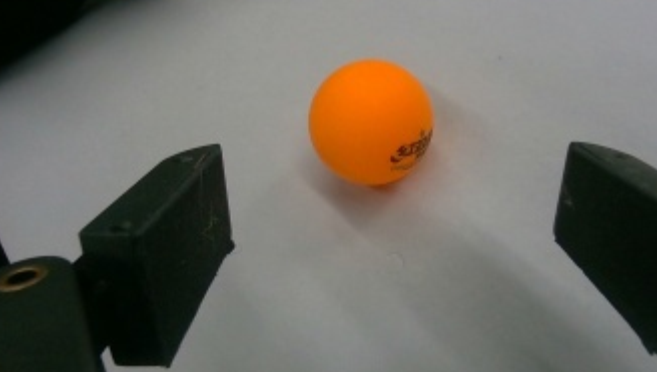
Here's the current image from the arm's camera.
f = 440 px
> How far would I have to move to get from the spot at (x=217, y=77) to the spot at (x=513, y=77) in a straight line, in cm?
approximately 12.8 centimetres
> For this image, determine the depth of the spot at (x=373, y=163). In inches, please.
approximately 4.9 inches
